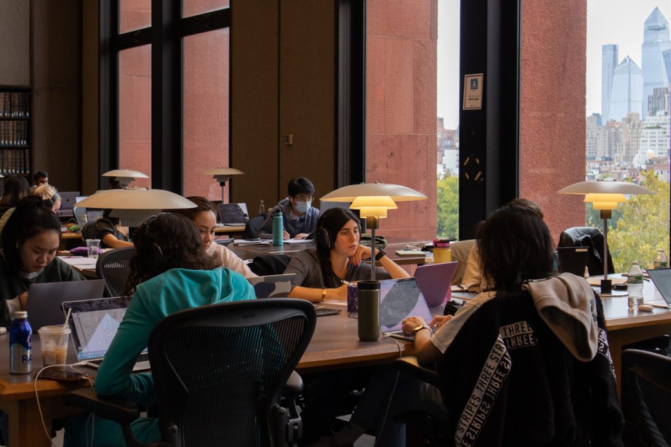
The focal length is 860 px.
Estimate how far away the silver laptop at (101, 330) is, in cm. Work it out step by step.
Edge pixels: (73, 350), (147, 350)
Real span: about 22.3 cm
Span in pixels = 147 - 73 = 74 px
Depth = focal length * real span / span in pixels = 860 * 22.3 / 74 = 259.2 cm
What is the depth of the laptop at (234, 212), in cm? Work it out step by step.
Edge pixels: (218, 214), (246, 214)
Real span: about 26.1 cm
Span in pixels = 246 - 218 = 28 px
Depth = focal length * real span / span in pixels = 860 * 26.1 / 28 = 801.6 cm
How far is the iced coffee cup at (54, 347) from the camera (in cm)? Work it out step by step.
Edge pixels: (54, 325), (54, 365)
Real span: about 11.8 cm
Span in pixels = 365 - 325 = 40 px
Depth = focal length * real span / span in pixels = 860 * 11.8 / 40 = 253.7 cm
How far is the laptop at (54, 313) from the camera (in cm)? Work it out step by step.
Edge pixels: (27, 302), (103, 297)
Real span: about 25.1 cm
Span in pixels = sqrt((103 - 27)^2 + (302 - 297)^2) = 76 px
Depth = focal length * real span / span in pixels = 860 * 25.1 / 76 = 284.0 cm
